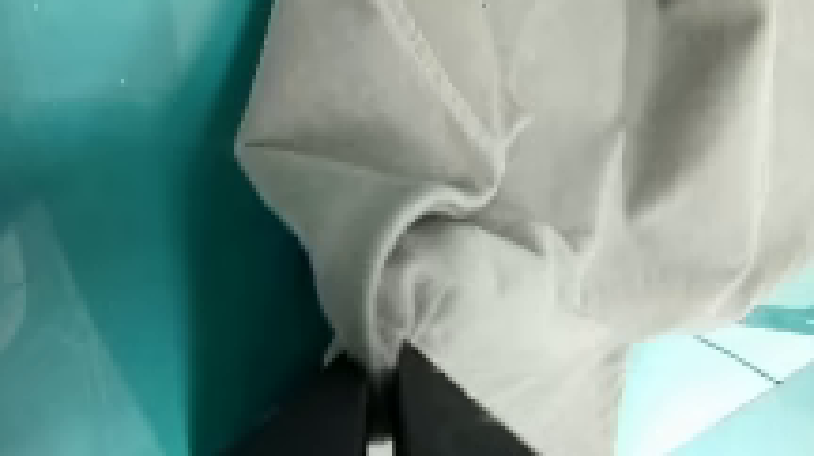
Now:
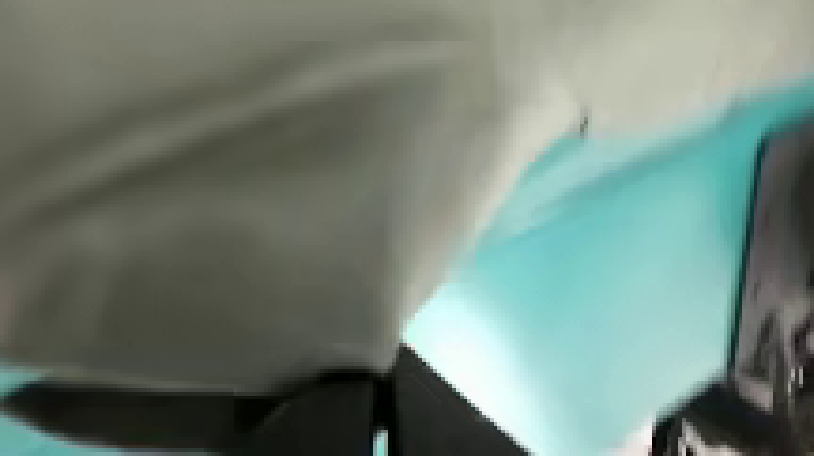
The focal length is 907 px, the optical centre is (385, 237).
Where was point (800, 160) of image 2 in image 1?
out of view
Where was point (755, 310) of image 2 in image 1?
out of view
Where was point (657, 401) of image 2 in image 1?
out of view
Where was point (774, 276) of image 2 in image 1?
out of view
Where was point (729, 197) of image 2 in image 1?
out of view
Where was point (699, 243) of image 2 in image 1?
out of view
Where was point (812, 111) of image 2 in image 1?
out of view
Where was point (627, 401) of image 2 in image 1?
out of view
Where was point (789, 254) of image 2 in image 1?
out of view
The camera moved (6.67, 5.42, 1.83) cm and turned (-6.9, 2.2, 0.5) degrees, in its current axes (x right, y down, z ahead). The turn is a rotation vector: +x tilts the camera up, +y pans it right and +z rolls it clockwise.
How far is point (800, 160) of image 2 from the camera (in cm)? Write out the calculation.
In image 1: out of view, so can't triangulate
Estimated depth ≈ 57.9 cm
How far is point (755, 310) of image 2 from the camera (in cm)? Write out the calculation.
In image 1: out of view, so can't triangulate
Estimated depth ≈ 60.2 cm
